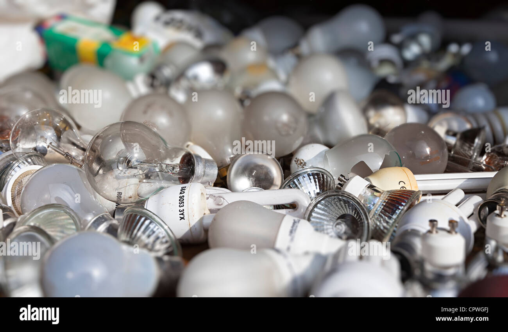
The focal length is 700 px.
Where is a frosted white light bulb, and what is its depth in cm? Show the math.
Position in the image: (249, 273)
Endpoints: (181, 277), (320, 270)
Size in the image = √((320 - 181)² + (277 - 270)²) = 139 px
Actual size ≈ 9.5 cm
Depth = focal length × actual size / size in the image = 700 × 9.5 / 139 = 47.8 cm
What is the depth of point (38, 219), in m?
0.543
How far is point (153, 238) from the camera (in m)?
0.522
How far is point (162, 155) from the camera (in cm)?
61.5
